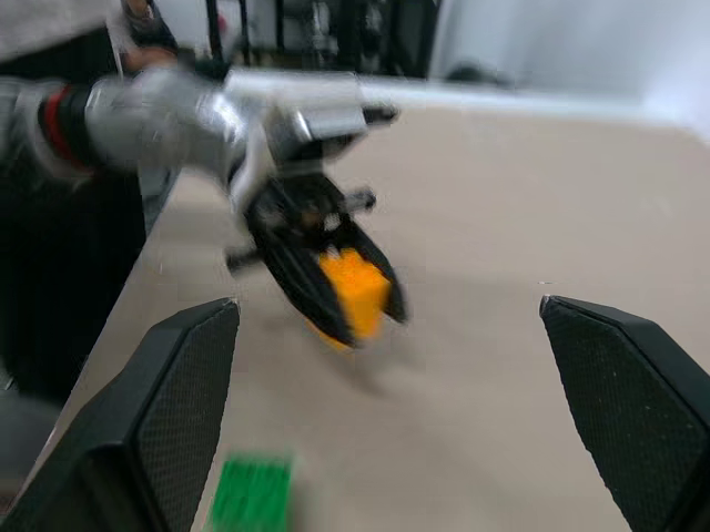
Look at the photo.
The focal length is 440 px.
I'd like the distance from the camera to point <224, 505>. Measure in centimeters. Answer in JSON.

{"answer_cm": 17.7}

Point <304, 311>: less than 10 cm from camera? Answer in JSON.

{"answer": false}

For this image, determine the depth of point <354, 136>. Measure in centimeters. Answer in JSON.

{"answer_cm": 24.6}

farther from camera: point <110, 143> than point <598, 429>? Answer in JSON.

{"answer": true}

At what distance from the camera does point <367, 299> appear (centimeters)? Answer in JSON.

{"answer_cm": 25.3}

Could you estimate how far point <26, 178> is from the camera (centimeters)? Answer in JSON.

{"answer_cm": 32.4}

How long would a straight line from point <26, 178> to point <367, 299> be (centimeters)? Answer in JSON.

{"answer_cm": 27.5}

